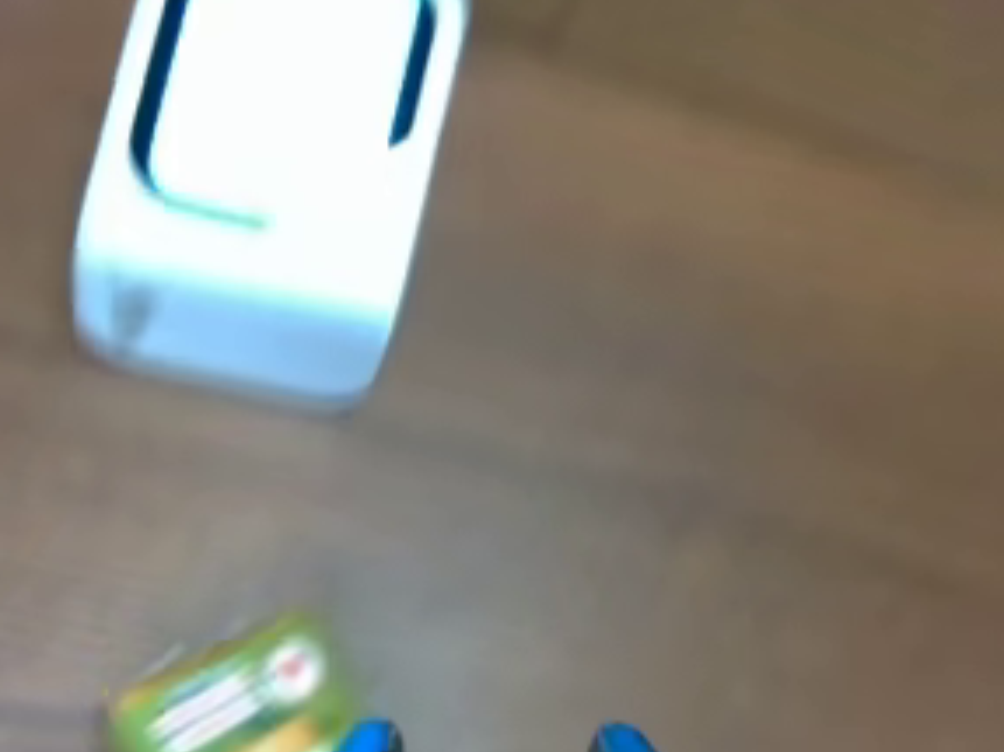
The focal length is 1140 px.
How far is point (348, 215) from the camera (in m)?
0.32
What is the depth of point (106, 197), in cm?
30.3
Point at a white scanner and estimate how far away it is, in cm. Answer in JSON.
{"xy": [257, 131], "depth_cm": 31.1}
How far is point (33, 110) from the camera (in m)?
0.38
